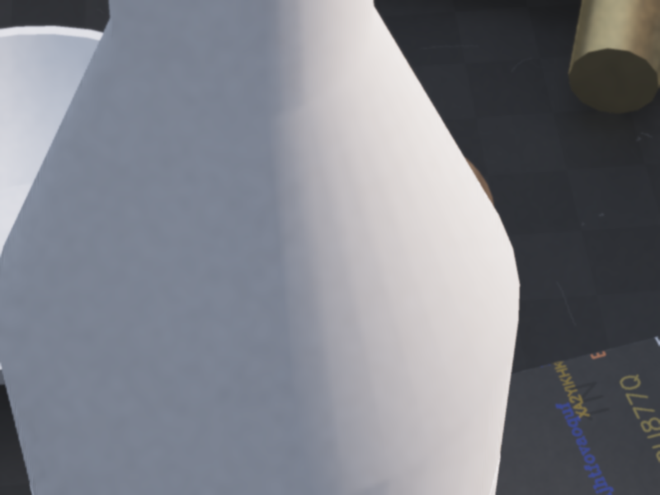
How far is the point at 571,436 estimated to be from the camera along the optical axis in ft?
1.393

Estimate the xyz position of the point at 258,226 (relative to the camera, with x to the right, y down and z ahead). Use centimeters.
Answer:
(-0.9, -0.3, 21.0)

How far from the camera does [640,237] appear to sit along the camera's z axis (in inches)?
19.73

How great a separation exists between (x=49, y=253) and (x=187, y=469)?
3.3cm

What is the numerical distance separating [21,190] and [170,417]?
0.293m

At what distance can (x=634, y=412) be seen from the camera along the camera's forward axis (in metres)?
0.429

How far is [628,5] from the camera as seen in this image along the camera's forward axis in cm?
52.4

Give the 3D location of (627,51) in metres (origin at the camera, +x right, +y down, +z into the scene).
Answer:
(0.087, -0.057, 0.512)

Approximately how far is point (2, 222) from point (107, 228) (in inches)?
11.40

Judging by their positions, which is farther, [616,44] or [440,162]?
[616,44]

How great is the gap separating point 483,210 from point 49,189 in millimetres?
60

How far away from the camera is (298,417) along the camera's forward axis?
0.223 metres

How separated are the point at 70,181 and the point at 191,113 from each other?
2.6 cm

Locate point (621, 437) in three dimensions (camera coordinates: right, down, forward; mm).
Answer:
(71, 46, 424)

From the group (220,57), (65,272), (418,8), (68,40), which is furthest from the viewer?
(418,8)

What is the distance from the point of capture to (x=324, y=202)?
0.693 ft

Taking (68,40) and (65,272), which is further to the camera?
(68,40)

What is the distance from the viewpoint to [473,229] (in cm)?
23.7

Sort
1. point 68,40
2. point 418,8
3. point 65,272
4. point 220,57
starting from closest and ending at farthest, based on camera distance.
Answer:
point 220,57
point 65,272
point 68,40
point 418,8

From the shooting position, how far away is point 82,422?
0.231 metres

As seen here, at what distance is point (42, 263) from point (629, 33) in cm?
31.9

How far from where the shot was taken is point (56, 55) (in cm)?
50.1
